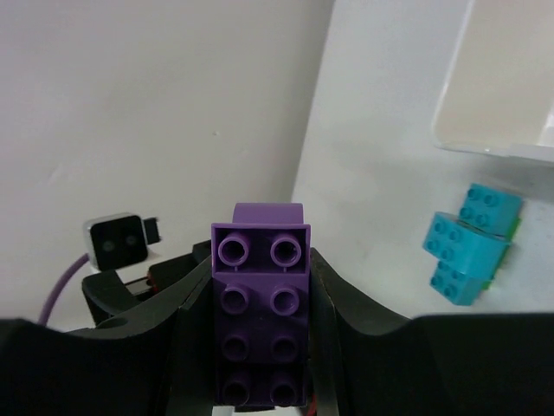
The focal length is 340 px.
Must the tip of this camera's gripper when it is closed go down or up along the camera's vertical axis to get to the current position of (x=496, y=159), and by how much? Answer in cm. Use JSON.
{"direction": "up", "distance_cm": 6.2}

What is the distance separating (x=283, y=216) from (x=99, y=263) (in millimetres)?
209

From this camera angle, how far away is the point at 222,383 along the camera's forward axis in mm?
115

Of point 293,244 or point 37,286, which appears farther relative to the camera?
point 37,286

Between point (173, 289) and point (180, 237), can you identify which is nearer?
point (173, 289)

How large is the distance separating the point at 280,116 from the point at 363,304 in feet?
2.239

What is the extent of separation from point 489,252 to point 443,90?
11.8 centimetres

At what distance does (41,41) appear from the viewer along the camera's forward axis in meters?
0.561

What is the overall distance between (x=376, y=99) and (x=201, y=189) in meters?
0.398

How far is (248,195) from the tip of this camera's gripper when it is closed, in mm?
603

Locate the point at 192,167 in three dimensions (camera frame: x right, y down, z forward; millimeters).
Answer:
(-174, -86, 693)

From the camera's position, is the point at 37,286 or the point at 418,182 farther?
the point at 37,286

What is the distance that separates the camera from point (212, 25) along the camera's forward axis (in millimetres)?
644

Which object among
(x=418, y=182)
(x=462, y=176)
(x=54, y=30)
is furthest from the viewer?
(x=54, y=30)

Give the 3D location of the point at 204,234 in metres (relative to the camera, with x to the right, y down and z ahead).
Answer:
(-0.158, 0.051, 0.734)

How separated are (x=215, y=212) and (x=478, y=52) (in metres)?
0.584

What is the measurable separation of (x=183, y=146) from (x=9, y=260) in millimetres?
378

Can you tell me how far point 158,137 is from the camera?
0.658 m

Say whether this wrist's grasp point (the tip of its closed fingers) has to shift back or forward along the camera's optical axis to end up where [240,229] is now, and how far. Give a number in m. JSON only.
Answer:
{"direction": "back", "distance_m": 0.033}

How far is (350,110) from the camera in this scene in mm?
526

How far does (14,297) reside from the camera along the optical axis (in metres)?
0.632

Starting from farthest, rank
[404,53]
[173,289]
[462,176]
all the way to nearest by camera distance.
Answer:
1. [404,53]
2. [462,176]
3. [173,289]

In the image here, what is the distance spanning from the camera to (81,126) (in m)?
0.609

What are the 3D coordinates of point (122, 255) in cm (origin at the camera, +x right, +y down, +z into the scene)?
(-13.0, 3.7, 28.3)

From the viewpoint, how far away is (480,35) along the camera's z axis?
220 millimetres

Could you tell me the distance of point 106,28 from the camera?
1.931 ft

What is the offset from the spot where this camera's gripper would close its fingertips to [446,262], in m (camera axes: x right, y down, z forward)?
(0.134, 0.020, 0.112)
